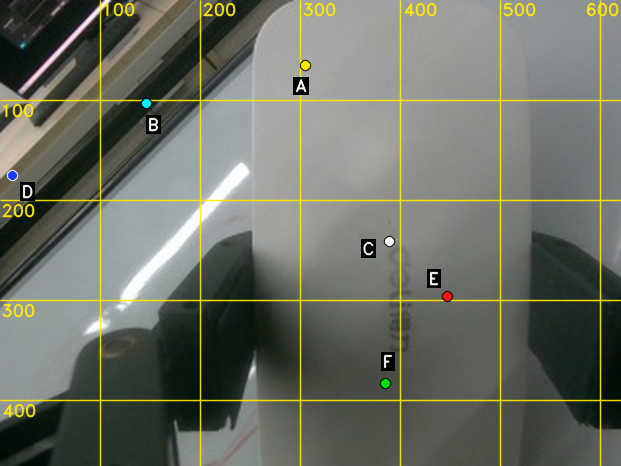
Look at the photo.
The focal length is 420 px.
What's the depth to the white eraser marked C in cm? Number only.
9.1

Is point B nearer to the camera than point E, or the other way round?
point E

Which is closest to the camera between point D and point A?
point A

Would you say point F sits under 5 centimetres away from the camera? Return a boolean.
false

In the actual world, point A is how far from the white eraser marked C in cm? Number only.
4.3

